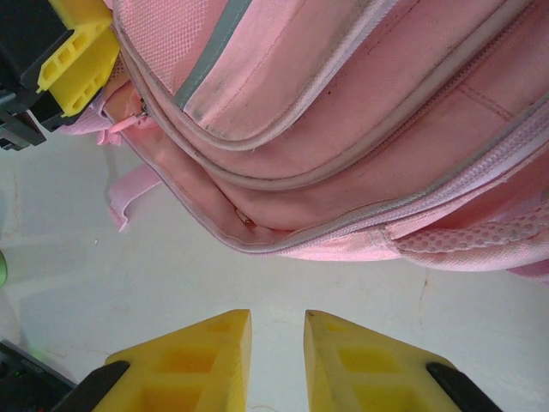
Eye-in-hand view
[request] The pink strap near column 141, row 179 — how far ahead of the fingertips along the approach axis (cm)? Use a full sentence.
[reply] Along the gripper's pointing direction, the pink strap near column 141, row 179 lies ahead of the fingertips by 20.2 centimetres.
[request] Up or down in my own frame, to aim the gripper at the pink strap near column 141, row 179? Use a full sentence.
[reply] For pointing at the pink strap near column 141, row 179, the required vertical shift in the end effector's frame is down.
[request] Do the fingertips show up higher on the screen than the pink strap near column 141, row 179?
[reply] No.
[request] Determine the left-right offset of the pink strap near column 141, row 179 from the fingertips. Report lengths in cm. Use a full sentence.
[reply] I need to move sideways to line up with the pink strap near column 141, row 179, and the move is 11.8 centimetres left.
